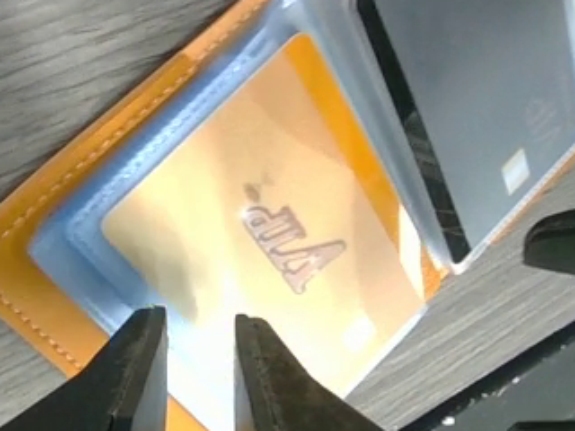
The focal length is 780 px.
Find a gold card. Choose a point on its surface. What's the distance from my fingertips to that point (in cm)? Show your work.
Where the fingertips would meet: at (193, 329), depth: about 14.9 cm
Gold card: at (265, 232), depth: about 16.0 cm
Forward = object depth - fingertip depth = 16.0 - 14.9 = 1.1 cm
Right of the fingertips: about 1.4 cm
Down from the fingertips: about -1.9 cm
Total distance = sqrt(forward^2 + right^2 + down^2) = sqrt(1.1^2 + 1.4^2 + (-1.9)^2) = 2.6 cm
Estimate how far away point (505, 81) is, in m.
0.18
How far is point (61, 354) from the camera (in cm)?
15.5
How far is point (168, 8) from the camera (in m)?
0.14
